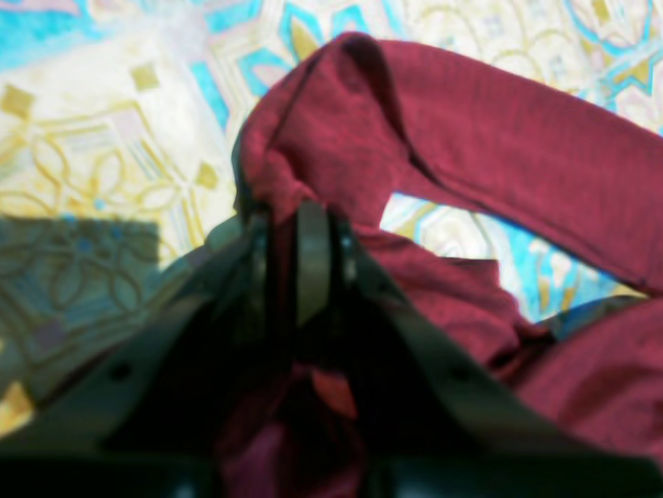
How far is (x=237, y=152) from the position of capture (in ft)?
0.381

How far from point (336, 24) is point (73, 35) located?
3.28 inches

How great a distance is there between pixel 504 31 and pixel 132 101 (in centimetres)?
15.3

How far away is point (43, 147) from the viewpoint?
0.308ft

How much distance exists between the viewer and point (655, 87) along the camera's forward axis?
0.212m

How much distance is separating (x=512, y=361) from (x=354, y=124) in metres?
0.109

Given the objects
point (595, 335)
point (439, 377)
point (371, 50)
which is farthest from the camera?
point (595, 335)

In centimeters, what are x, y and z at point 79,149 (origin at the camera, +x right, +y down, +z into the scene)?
(-7.0, -2.8, 9.7)

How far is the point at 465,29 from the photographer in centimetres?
15.8

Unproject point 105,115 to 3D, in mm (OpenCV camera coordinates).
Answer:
(-64, -38, 101)

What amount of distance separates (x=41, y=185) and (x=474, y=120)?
14.4 centimetres

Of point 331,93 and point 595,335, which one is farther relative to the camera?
point 595,335

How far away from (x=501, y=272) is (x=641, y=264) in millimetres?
79

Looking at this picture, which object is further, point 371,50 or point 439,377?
point 371,50

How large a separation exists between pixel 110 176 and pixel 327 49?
7.9 centimetres

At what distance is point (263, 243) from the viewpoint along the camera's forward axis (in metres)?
0.096

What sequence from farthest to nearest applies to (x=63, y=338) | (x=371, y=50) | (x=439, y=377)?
(x=371, y=50)
(x=63, y=338)
(x=439, y=377)

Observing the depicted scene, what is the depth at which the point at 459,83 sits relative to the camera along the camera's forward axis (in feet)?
0.469

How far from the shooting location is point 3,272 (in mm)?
89

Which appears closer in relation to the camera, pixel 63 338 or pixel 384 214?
pixel 63 338

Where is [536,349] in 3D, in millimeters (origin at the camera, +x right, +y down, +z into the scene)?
(81, 40, 156)

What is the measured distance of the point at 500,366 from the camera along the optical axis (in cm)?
15.0

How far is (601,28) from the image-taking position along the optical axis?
0.195 m
